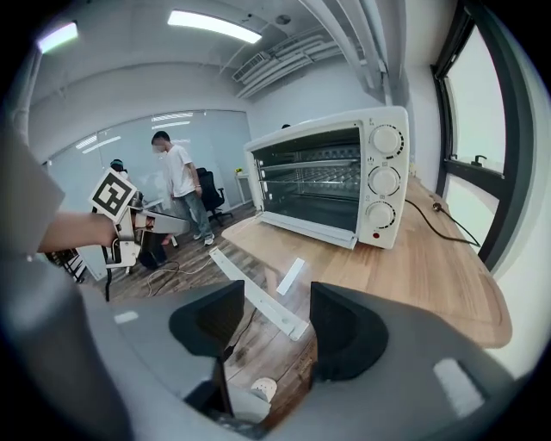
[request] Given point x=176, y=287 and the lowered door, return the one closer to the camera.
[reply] the lowered door
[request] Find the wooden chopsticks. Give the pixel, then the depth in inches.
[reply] I can't see the wooden chopsticks here.
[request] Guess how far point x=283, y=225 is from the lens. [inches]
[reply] 14.8 inches
